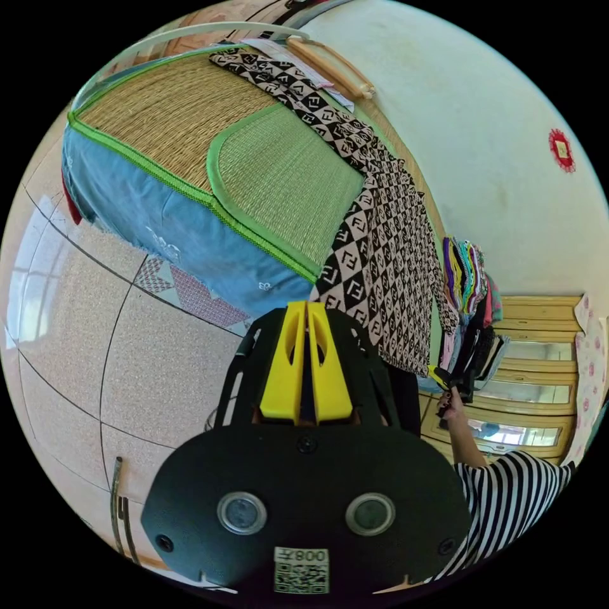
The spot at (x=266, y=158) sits 20 cm from the camera.
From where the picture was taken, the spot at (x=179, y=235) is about 21 cm away.
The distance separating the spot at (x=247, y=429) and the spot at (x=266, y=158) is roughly 31 cm.
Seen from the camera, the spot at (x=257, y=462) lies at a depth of 4 cm.
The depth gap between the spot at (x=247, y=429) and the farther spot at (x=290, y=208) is 18 cm.
